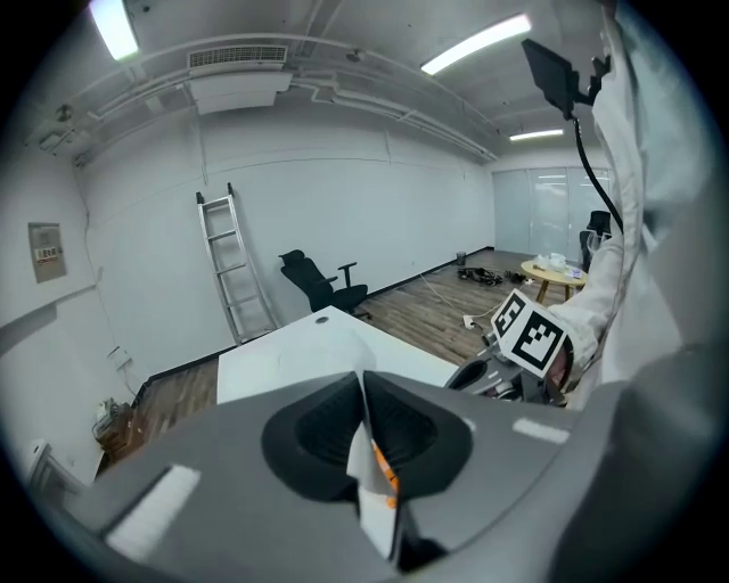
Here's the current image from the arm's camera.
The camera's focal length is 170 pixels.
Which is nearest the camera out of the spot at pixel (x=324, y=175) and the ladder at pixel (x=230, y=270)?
ladder at pixel (x=230, y=270)
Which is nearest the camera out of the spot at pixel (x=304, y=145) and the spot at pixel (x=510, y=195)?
spot at pixel (x=304, y=145)
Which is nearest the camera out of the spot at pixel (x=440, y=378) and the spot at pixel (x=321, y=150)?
spot at pixel (x=440, y=378)
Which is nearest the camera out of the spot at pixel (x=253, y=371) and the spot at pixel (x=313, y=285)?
spot at pixel (x=253, y=371)
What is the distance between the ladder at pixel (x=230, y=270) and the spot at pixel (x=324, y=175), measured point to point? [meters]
1.46
